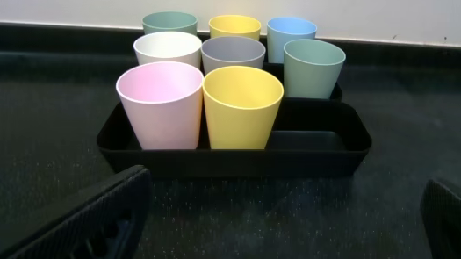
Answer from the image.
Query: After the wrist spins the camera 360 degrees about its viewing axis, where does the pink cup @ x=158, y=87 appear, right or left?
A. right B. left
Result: B. left
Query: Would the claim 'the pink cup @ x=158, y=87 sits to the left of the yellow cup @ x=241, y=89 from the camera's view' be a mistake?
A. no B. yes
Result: A. no
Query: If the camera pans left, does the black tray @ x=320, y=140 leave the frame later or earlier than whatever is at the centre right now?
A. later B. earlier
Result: B. earlier
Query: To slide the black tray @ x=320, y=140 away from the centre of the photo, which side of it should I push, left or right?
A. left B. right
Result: A. left
